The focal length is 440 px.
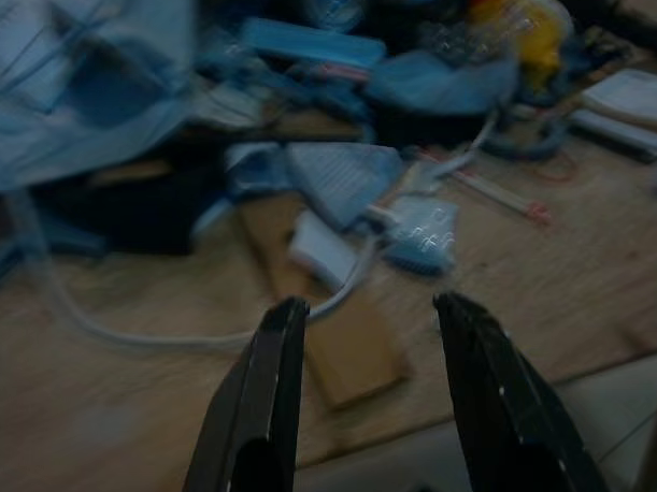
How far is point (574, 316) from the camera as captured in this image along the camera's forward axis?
0.699 feet

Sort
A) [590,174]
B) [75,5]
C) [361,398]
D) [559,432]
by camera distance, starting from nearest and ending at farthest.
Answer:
[559,432] < [361,398] < [75,5] < [590,174]

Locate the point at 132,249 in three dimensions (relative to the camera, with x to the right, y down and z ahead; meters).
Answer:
(-0.106, 0.002, 0.241)

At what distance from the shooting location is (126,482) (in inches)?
6.45

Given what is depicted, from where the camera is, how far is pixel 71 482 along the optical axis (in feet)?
0.540

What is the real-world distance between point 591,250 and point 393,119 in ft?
0.494

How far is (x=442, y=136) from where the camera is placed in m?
0.309

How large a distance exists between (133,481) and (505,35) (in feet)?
1.085

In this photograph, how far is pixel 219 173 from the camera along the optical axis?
0.846 ft

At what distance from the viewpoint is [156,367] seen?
0.646 feet

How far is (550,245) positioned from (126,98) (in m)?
0.247

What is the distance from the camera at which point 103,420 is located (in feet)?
0.592

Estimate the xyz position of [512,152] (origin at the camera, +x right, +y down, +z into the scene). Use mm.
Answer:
(128, -65, 306)

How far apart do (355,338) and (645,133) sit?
0.263 metres

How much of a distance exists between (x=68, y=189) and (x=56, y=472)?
137 millimetres

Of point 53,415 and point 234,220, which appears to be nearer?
point 53,415

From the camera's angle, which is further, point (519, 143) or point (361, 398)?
point (519, 143)

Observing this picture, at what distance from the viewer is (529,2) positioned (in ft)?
0.990

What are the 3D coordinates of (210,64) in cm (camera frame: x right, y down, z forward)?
(-8.0, -12.2, 29.8)

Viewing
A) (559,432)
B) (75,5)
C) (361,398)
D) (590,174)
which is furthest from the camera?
(590,174)

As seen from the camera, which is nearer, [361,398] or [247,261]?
[361,398]

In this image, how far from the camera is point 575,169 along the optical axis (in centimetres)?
30.1

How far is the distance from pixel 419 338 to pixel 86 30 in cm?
22.3
